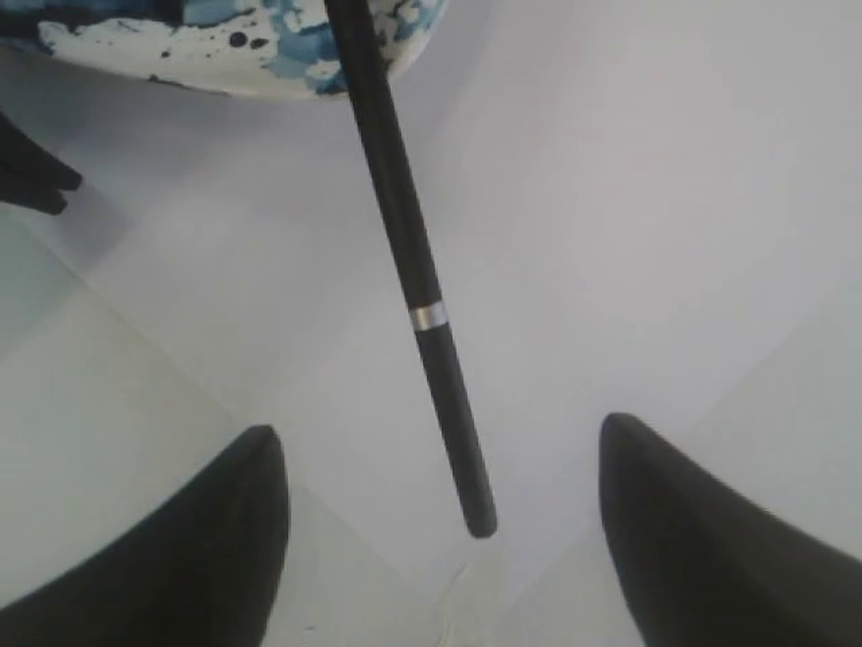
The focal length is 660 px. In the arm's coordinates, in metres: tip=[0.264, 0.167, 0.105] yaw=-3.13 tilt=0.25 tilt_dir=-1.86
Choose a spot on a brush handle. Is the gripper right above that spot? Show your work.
Brush handle: at (352, 20)
Where the gripper would land: (406, 361)
Error right in the image ~ -0.018 m
Error up in the image ~ 0.095 m
Image right, in the arm's axes = (cos(yaw), sin(yaw)) = (cos(-3.13), sin(-3.13)) = (-1.000, -0.012)
Image up, in the arm's axes = (-sin(yaw), cos(yaw)) = (0.012, -1.000)
Move = error right * image right + error up * image up = -0.018 * (-1.000, -0.012) + 0.095 * (0.012, -1.000) = (0.019, -0.095) m
Target = tip + move = (0.264, 0.167) + (0.019, -0.095) = (0.283, 0.072) m
Distance to move = sqrt(0.019**2 + (-0.095)**2) = 0.097 m
Lined up (within 0.02 m)? 0.097 >= 0.02, so no
